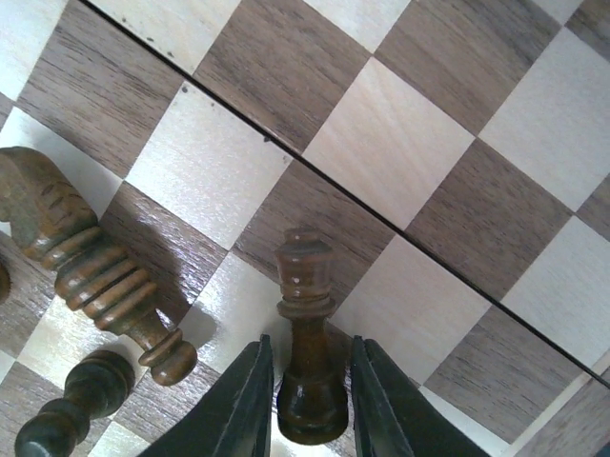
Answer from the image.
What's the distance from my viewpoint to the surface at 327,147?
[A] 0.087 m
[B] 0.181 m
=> A
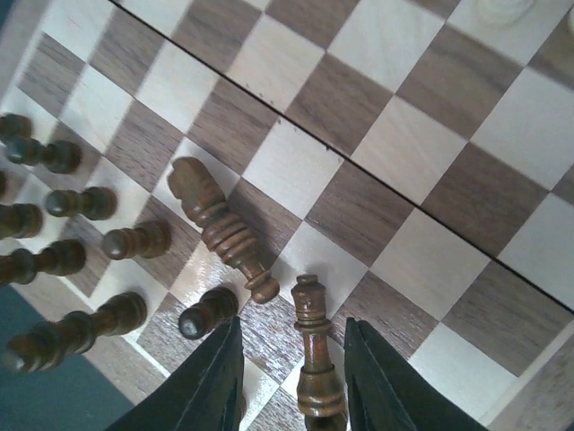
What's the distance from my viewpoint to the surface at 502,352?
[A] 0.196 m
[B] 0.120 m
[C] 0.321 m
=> B
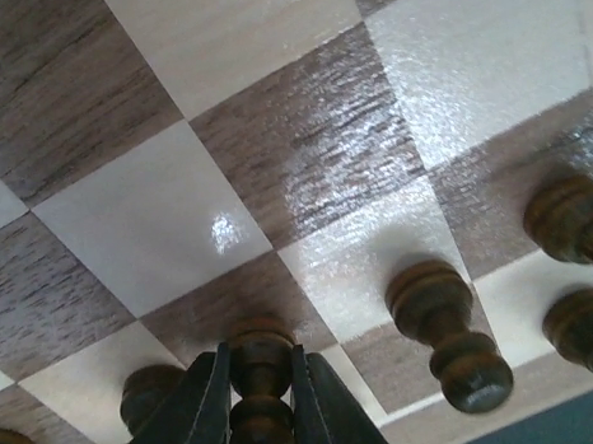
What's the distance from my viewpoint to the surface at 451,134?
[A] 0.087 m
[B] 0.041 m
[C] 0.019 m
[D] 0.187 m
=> A
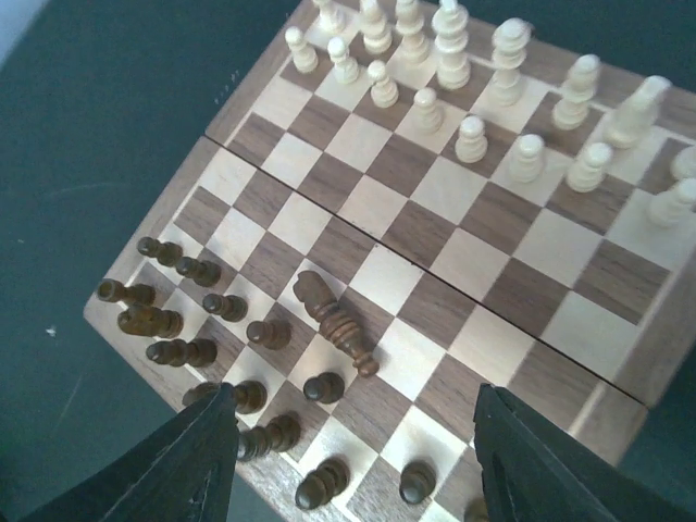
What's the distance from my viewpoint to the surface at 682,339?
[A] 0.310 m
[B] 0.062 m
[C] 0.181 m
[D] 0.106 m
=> C
